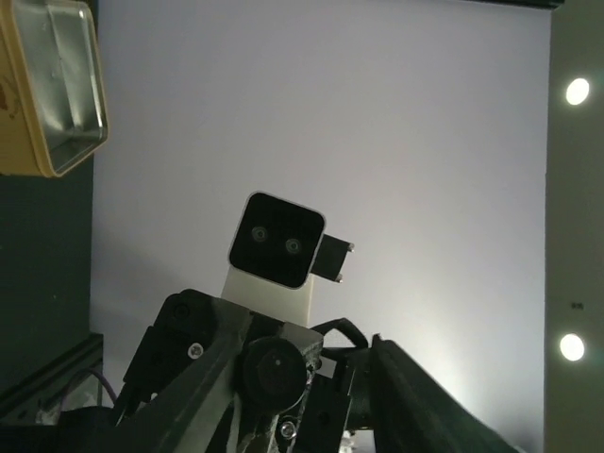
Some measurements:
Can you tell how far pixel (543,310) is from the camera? Pixel (543,310) sits about 78.8 centimeters away.
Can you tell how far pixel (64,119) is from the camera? Pixel (64,119) sits about 53.1 centimeters away.
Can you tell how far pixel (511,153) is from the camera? Pixel (511,153) sits about 78.7 centimeters away.
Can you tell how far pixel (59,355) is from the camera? Pixel (59,355) sits about 55.2 centimeters away.
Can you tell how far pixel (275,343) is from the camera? Pixel (275,343) sits about 9.2 centimeters away.
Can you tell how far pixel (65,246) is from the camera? Pixel (65,246) sits about 56.0 centimeters away.
